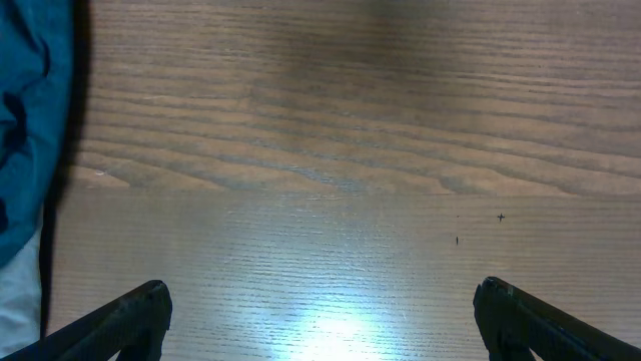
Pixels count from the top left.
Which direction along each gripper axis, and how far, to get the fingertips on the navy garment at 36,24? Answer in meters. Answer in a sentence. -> In the gripper's frame, the offset from the fingertips to the navy garment at 36,24 is 0.196 m left, 0.071 m up and 0.174 m forward.
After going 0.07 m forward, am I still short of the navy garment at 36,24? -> yes
